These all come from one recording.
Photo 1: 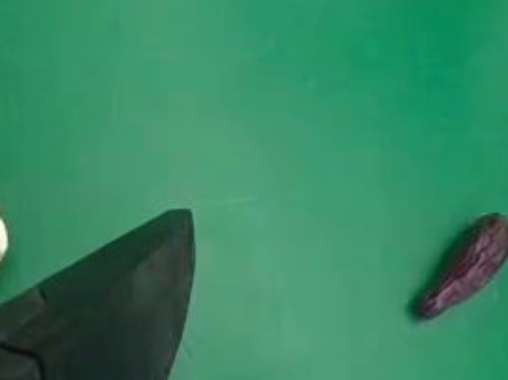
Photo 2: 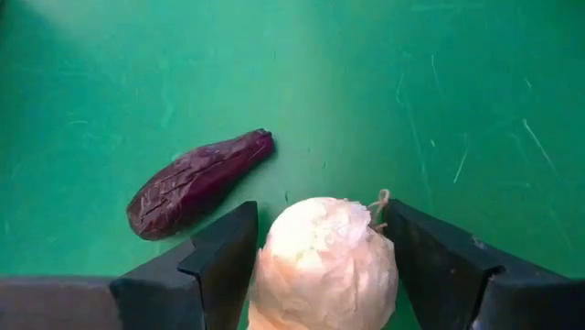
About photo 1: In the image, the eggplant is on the right.
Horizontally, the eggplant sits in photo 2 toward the left.
